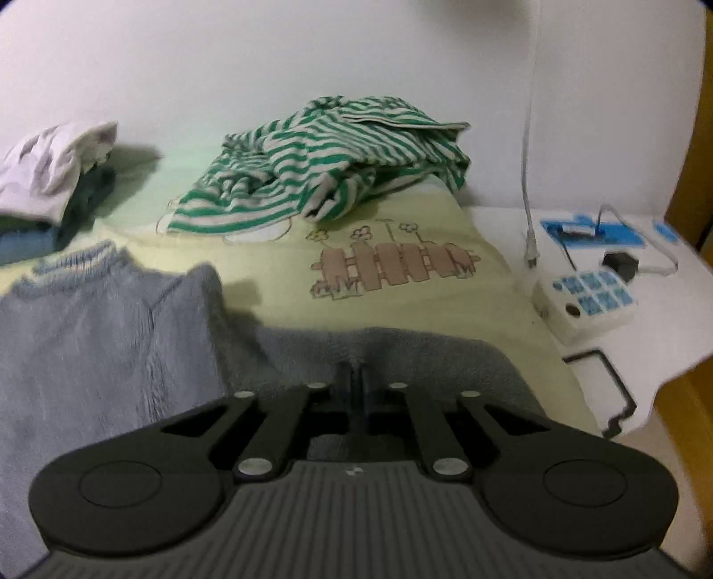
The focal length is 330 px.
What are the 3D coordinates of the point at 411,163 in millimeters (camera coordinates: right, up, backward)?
(59, 132, -330)

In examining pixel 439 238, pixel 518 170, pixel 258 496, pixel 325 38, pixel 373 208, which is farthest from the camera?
pixel 518 170

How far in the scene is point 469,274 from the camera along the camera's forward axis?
231 millimetres

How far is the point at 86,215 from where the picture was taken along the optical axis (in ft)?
1.073

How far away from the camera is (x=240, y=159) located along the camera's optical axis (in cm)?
39.0

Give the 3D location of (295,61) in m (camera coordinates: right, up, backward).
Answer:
(-0.088, 0.333, -0.398)

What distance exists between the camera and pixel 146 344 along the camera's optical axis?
163 mm

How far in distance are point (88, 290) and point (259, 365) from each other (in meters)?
0.184

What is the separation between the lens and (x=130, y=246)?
27.3 cm

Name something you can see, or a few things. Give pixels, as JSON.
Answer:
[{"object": "cable", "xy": [524, 178]}]

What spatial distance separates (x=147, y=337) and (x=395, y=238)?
0.638 ft

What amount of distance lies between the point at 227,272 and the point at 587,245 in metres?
0.582

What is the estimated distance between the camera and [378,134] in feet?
1.116

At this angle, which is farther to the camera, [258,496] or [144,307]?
[144,307]

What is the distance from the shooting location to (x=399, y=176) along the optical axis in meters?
0.323

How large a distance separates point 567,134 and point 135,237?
729 mm

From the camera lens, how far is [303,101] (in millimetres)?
442

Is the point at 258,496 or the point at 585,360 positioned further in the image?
the point at 585,360
